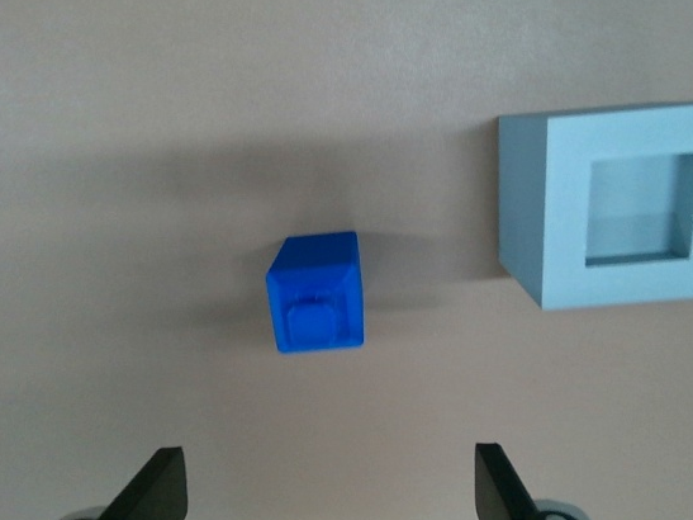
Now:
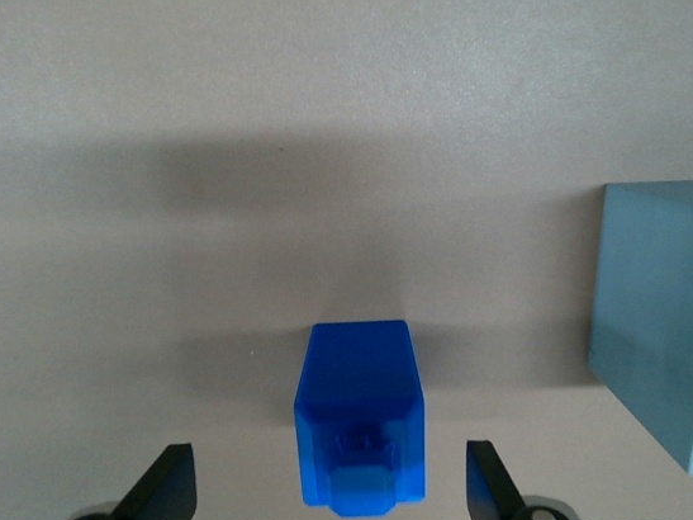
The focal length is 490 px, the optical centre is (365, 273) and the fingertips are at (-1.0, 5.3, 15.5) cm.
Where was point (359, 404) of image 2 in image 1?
[310, 271]
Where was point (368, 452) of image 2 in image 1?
[317, 301]
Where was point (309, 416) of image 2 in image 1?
[276, 280]
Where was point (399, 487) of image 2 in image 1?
[338, 323]
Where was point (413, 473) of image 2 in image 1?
[351, 318]
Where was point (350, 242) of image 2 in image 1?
[308, 175]
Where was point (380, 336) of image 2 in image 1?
[334, 240]
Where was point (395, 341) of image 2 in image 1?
[344, 242]
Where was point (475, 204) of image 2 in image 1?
[401, 137]
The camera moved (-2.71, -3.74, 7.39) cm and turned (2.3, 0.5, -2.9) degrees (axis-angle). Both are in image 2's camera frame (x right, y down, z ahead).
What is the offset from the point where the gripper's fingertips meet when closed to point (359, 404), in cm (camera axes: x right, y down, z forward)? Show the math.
In image 1: (310, 271)
Lens distortion: small
Corrected for the turn = (310, 271) rotated by (-2.3, -0.5, 2.9) degrees = (305, 288)
Parallax in y = 288 - 404 = -116 px
Pixels from centre = 288 - 273 = 15 px
Depth = (focal length * move down - pixels from centre * move ahead) / parallax = (490 * (-3.74) - 15 * 7.39) / (-116) = (-1832.6 - 110.85) / (-116) = -1943.45 / (-116) = 16.8 cm
Right of the camera = (x - centre x) * depth / focal length = (359 - 365) * 16.8 / 490 = -0.2 cm
Down from the camera = (y - centre y) * depth / focal length = (404 - 273) * 16.8 / 490 = 4.5 cm
From the fingertips = (right, down, depth) - fingertips = (-0.2, 4.5, 16.8) - (-1.0, 5.3, 15.5) = (0.8, -0.8, 1.3) cm
Would the fingertips close on that exact spot? maybe
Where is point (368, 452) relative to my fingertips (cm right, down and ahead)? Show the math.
In image 1: (317, 301)
Lens distortion: small
Corrected for the turn = (317, 301) rotated by (-2.3, -0.5, 2.9) degrees = (311, 318)
Parallax in y = 318 - 452 = -134 px
Pixels from centre = 318 - 273 = 45 px
Depth = (focal length * move down - pixels from centre * move ahead) / parallax = (490 * (-3.74) - 45 * 7.39) / (-134) = (-1832.6 - 332.55) / (-134) = -2165.15 / (-134) = 16.2 cm
Right of the camera = (x - centre x) * depth / focal length = (368 - 365) * 16.2 / 490 = 0.1 cm
Down from the camera = (y - centre y) * depth / focal length = (452 - 273) * 16.2 / 490 = 5.9 cm
From the fingertips = (right, down, depth) - fingertips = (0.1, 5.9, 16.2) - (-1.0, 5.3, 15.5) = (1.1, 0.6, 0.7) cm
Would the fingertips close on that exact spot? maybe
